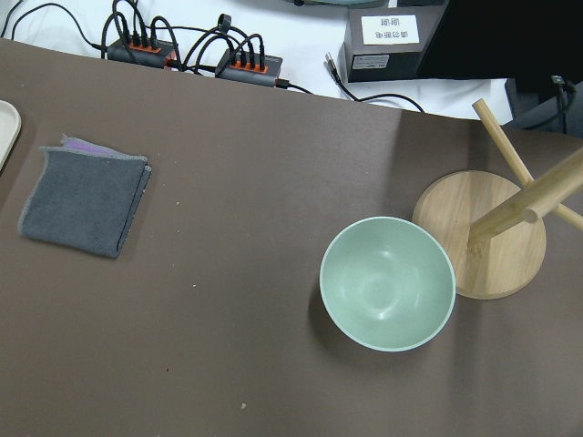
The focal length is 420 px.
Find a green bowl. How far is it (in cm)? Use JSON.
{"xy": [387, 277], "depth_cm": 46.5}
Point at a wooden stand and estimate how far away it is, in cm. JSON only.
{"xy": [485, 220], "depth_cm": 43.8}
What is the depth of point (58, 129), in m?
0.536
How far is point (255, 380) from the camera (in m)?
0.446
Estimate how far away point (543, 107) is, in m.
0.599
